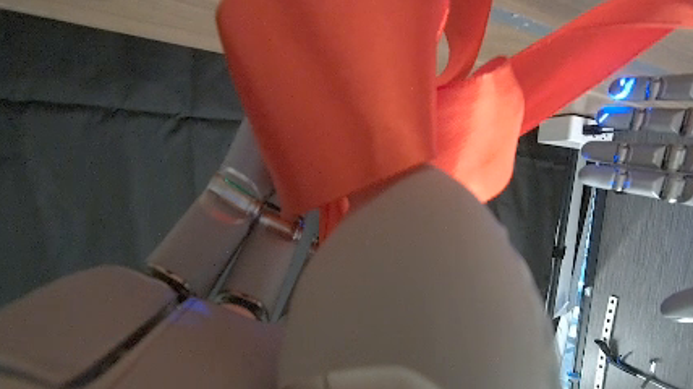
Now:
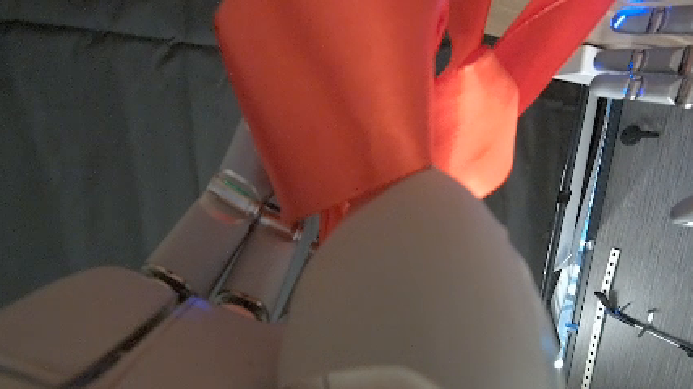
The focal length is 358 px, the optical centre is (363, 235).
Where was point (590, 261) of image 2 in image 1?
[588, 309]
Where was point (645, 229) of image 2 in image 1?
[641, 276]
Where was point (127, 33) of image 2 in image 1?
[136, 109]
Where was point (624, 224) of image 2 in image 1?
[620, 271]
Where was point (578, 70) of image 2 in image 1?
[568, 138]
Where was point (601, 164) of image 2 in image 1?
[593, 218]
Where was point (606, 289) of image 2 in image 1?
[606, 337]
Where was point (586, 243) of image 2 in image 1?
[584, 290]
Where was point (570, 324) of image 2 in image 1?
[572, 373]
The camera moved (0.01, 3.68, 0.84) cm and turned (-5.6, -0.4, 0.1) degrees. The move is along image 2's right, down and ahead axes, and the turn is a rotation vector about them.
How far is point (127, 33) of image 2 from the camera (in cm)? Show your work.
Same point in image 1: (136, 109)
Lens distortion: small, but non-square pixels can throw off triangulation
Estimated depth ≈ 46.9 cm
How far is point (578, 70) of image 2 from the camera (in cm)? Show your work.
Same point in image 1: (568, 138)
Lens distortion: small, but non-square pixels can throw off triangulation
Estimated depth ≈ 64.8 cm
